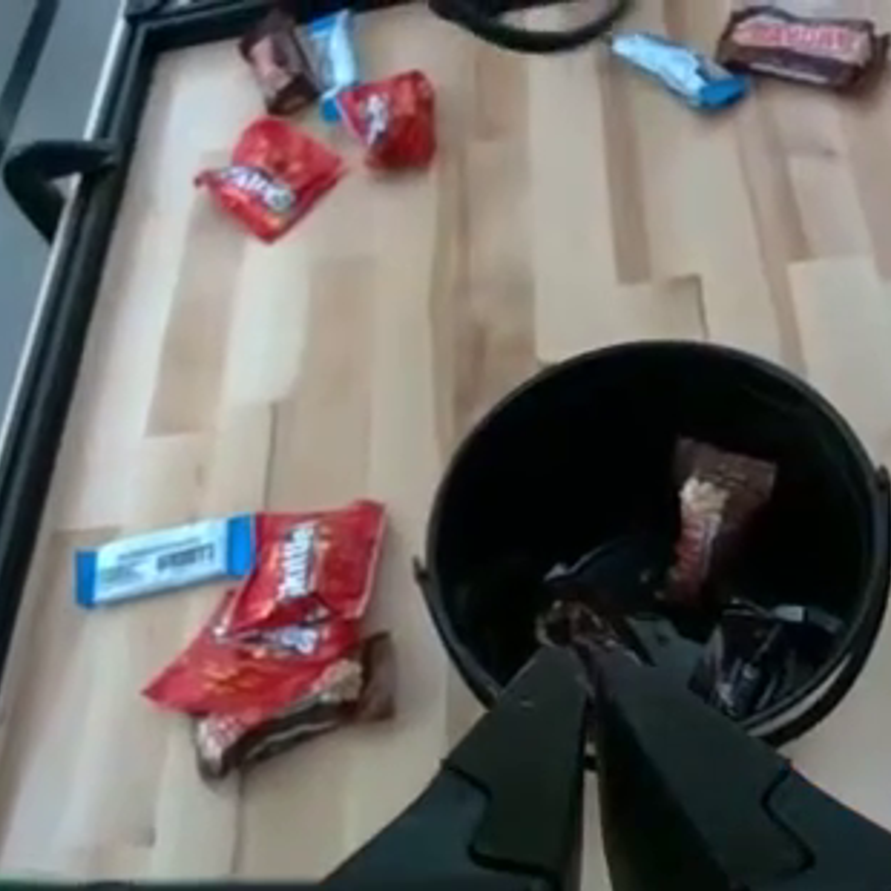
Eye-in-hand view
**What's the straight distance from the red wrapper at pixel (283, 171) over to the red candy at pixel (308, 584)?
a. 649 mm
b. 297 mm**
b. 297 mm

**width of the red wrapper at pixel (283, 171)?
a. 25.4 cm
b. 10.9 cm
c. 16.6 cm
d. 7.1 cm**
d. 7.1 cm

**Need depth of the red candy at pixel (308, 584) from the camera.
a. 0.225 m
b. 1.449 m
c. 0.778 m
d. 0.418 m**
d. 0.418 m

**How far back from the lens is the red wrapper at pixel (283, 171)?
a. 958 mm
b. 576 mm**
b. 576 mm

